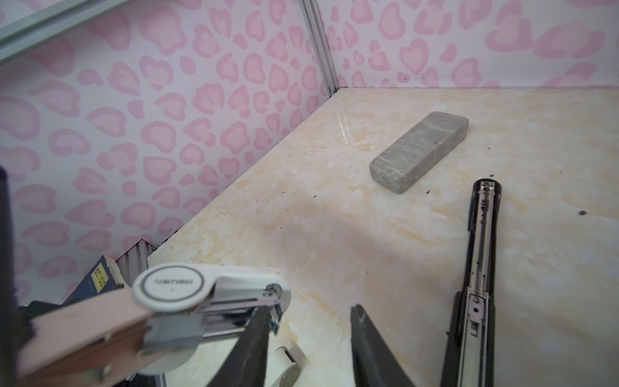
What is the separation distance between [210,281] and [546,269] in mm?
307

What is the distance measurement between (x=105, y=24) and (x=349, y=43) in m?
0.561

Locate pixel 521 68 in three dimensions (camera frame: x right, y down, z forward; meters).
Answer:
(0.395, -0.217, 0.400)

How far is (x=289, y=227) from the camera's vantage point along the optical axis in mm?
389

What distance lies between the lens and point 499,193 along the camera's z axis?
258mm

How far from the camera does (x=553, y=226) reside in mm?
236

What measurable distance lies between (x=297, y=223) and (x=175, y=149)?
39.3 cm

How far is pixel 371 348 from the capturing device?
6.7 centimetres

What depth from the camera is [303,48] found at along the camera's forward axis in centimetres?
67.6

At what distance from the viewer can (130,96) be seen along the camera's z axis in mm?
473

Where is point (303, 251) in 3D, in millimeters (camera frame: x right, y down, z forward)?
(-7, 85, 345)

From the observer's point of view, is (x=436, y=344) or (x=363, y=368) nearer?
(x=363, y=368)

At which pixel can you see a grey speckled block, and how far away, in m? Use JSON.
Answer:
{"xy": [418, 155], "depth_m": 0.332}

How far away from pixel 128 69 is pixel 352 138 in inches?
19.70

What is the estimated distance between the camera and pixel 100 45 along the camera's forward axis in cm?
42.3

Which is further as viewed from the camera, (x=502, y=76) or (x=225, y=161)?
(x=225, y=161)

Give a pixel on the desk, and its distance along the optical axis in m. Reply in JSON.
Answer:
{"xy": [334, 218], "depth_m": 0.363}

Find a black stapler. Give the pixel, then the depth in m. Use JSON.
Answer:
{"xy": [482, 255], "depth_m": 0.222}

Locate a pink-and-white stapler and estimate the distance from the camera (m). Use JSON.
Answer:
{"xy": [201, 294], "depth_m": 0.082}

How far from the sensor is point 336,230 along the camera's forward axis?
0.344 meters
